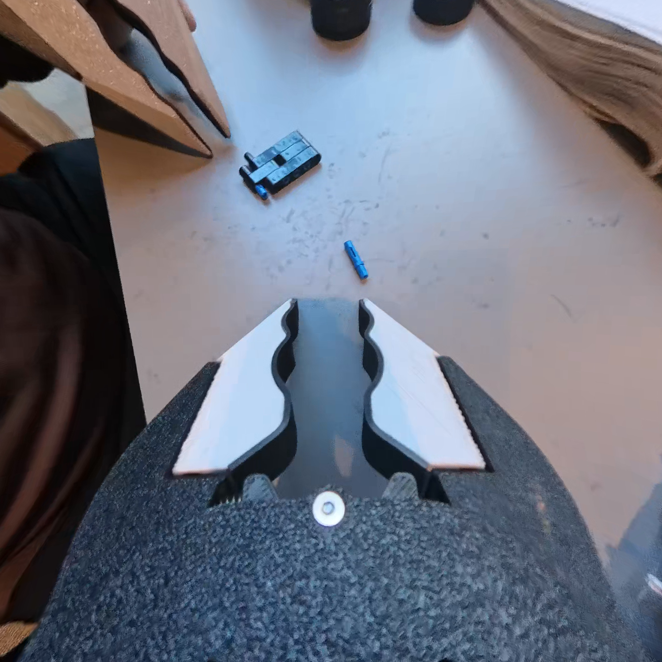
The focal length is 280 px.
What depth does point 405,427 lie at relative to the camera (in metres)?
0.072

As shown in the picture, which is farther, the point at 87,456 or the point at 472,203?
the point at 87,456

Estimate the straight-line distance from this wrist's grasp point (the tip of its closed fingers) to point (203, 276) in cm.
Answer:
7.8

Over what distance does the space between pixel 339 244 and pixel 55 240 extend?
253 millimetres

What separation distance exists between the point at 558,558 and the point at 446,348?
0.105 metres

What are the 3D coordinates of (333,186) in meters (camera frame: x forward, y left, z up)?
(0.174, -0.002, 0.091)

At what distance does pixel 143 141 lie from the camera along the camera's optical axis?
0.620ft

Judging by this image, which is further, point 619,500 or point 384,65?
point 384,65

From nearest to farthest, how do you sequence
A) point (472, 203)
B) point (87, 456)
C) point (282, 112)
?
1. point (472, 203)
2. point (282, 112)
3. point (87, 456)

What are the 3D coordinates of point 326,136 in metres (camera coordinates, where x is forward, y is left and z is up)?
(0.182, 0.003, 0.128)

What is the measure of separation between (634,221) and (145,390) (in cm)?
28.8

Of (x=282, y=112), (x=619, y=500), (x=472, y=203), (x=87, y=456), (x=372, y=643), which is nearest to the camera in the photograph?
(x=372, y=643)

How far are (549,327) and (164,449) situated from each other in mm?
176

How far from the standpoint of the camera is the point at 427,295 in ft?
0.506

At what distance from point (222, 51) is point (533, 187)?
0.774ft

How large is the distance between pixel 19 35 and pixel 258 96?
11.7 centimetres

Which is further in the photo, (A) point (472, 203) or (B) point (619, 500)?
(A) point (472, 203)

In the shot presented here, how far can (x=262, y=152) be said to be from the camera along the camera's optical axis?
0.182 metres

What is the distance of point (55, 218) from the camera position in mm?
292

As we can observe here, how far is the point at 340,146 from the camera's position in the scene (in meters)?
0.180

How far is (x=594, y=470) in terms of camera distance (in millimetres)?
130

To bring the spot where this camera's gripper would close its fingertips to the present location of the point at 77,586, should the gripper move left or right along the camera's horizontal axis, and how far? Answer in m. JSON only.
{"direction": "left", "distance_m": 0.041}

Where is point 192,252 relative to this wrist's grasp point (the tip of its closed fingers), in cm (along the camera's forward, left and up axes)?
(1.6, 8.4, 3.4)

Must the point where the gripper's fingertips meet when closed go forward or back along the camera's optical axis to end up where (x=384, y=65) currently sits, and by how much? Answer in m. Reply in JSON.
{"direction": "forward", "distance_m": 0.040}

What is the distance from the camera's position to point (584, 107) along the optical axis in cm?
17.5

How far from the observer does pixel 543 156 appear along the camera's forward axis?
0.556 feet

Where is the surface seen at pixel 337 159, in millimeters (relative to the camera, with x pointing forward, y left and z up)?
(178, -4, 110)
